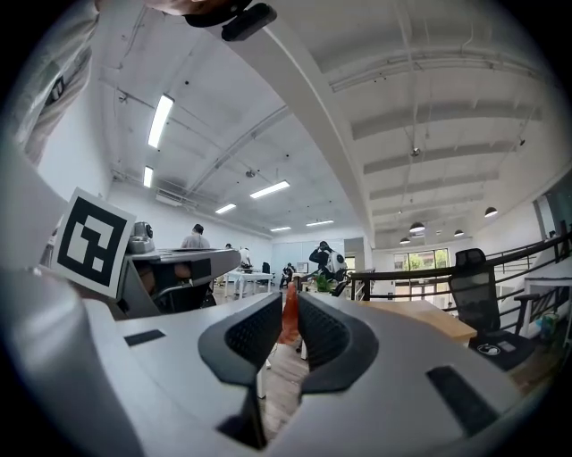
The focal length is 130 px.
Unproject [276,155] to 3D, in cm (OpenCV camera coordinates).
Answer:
(-31.7, -180.6, 316.5)

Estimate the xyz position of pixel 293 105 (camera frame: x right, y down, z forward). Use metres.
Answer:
(0.032, -0.892, 0.794)

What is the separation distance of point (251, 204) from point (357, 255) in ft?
17.43

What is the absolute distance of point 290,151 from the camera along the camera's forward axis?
3019 millimetres

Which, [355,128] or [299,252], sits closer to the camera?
[355,128]

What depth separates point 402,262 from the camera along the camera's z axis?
5600mm

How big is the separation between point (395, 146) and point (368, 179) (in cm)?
136.8

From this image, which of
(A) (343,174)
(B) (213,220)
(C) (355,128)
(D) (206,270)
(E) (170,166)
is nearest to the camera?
(D) (206,270)

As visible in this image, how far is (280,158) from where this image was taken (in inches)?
128.33

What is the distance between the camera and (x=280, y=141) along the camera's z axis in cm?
273.9

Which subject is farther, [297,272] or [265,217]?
[265,217]

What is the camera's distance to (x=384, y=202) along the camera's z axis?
15.413 feet

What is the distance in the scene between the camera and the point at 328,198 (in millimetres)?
5125

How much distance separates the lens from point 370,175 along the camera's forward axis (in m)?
3.56

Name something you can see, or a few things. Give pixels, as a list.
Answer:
- tabletop [428,317]
- shrimp [290,315]

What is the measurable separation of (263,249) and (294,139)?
5.60 m

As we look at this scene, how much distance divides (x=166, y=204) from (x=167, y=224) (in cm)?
79.0

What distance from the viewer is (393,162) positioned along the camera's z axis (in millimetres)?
2968
